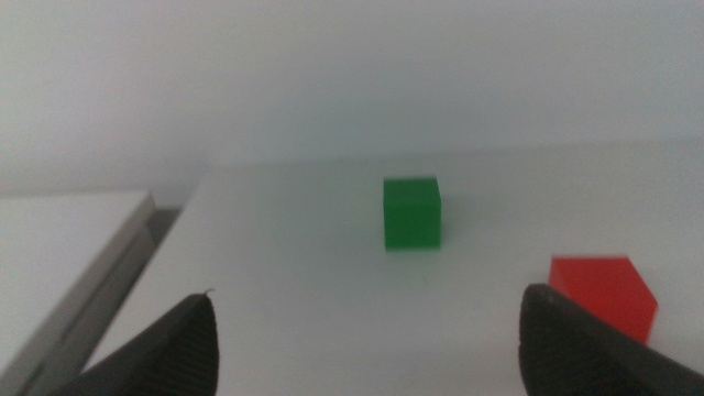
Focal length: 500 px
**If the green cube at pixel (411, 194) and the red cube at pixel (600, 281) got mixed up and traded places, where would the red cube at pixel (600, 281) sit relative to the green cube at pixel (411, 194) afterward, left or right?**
left

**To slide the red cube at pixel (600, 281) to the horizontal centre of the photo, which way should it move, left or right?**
left

